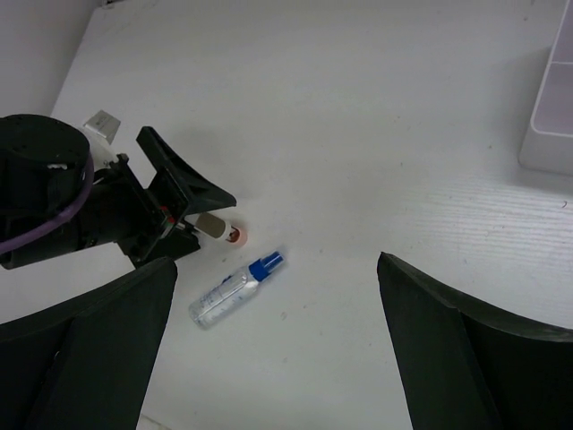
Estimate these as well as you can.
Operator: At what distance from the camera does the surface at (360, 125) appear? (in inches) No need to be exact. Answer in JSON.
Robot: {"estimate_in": 17}
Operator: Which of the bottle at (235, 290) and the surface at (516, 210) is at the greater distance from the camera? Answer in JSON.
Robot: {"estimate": "bottle at (235, 290)"}
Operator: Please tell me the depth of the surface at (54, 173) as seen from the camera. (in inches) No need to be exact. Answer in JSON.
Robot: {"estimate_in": 9}
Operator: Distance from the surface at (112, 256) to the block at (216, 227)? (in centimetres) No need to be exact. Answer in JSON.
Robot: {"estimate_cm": 22}
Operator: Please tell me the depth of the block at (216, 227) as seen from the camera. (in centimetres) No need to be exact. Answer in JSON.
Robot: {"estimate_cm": 42}
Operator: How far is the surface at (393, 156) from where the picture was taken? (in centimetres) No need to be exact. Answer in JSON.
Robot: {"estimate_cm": 39}
